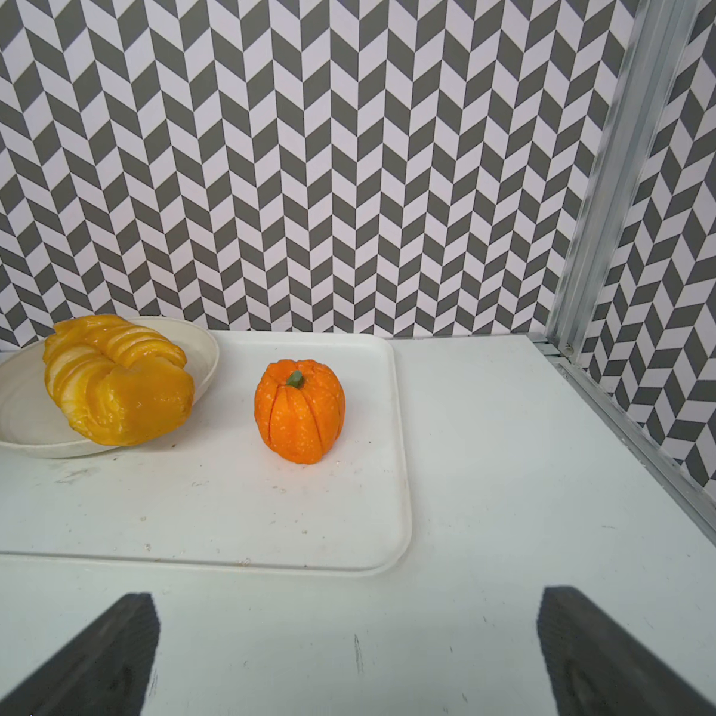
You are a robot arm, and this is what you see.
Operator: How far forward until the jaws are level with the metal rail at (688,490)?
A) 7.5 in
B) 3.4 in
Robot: A)
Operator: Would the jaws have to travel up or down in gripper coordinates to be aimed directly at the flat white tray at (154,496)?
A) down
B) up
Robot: A)
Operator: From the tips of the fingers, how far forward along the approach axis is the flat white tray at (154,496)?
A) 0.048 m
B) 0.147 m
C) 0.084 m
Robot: B)
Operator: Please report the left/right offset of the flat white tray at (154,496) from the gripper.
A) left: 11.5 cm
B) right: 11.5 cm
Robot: A)
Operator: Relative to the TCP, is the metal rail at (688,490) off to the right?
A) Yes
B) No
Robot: A)
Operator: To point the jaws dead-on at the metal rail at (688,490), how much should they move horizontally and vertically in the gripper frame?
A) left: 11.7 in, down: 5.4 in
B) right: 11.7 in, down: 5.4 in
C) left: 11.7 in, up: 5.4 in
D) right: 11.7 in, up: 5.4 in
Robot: B)
